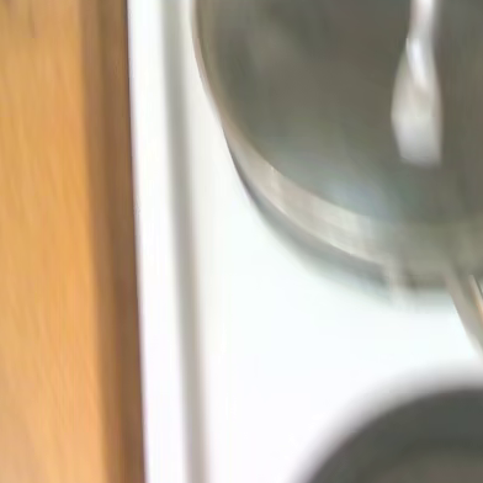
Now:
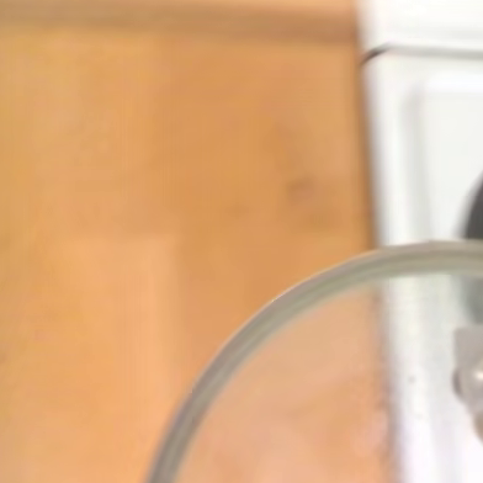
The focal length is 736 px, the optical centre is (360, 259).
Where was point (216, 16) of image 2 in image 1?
out of view
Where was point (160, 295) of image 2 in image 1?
out of view
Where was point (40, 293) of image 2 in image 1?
out of view
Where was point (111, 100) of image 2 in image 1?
out of view
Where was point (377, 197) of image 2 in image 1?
[129, 71]
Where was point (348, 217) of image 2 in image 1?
[80, 94]
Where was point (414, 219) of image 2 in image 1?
[175, 93]
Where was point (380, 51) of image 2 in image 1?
out of view
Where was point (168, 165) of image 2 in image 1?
out of view
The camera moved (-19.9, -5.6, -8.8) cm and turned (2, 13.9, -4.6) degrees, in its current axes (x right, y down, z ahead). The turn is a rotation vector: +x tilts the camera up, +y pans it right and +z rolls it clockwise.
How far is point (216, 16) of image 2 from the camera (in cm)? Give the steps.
Same point in image 1: out of view, so can't triangulate
Depth ≈ 40.0 cm
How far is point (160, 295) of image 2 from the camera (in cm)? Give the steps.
Same point in image 1: out of view, so can't triangulate
Depth ≈ 37.0 cm
